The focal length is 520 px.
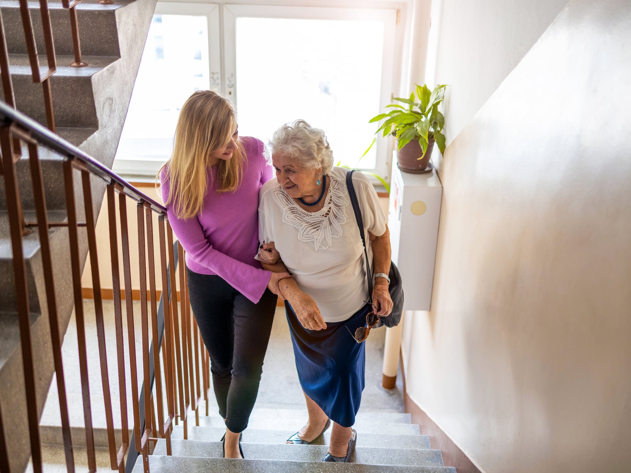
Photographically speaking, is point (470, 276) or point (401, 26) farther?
point (401, 26)

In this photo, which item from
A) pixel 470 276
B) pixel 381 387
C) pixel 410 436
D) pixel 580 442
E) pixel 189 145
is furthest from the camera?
pixel 381 387

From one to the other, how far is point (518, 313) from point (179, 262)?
60.5 inches

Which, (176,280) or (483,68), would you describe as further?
(176,280)

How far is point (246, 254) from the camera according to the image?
192 centimetres

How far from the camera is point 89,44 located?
6.53 feet

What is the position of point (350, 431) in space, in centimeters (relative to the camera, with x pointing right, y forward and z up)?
(15, 224, -84)

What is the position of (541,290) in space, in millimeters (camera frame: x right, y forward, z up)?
(580, 1347, -140)

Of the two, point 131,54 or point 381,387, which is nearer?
point 131,54

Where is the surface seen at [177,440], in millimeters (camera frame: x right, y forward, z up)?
(-619, 2346, -917)

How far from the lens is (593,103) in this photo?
1103 millimetres

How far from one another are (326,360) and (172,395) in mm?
666

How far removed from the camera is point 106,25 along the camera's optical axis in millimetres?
1958

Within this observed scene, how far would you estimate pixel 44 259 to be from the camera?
115 centimetres

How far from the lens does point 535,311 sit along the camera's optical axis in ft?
4.53

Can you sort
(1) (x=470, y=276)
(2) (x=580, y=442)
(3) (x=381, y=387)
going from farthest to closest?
(3) (x=381, y=387), (1) (x=470, y=276), (2) (x=580, y=442)

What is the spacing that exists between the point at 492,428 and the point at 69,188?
1.44 m

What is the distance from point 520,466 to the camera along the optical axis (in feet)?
4.76

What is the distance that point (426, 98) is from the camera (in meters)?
2.69

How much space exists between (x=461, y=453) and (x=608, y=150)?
1.38 metres

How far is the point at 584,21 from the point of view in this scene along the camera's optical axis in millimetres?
1157

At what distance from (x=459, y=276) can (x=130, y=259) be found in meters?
3.19

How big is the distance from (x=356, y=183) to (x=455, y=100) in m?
0.92
